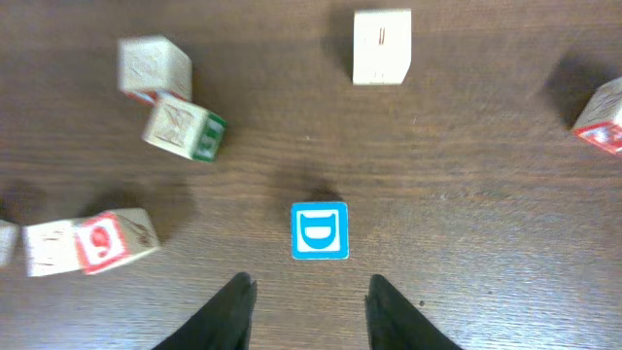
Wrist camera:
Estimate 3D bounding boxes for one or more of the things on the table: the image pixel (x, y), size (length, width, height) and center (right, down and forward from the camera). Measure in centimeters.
1. white wooden block: [382, 38]; [3.4, 3.0, 3.2]; [4.1, -7.4, 18.9] cm
2. green and white block: [185, 129]; [3.6, 3.0, 3.2]; [-7.6, -2.7, 19.7] cm
3. white wooden block: [115, 238]; [3.5, 3.2, 3.1]; [-12.0, 4.0, 19.8] cm

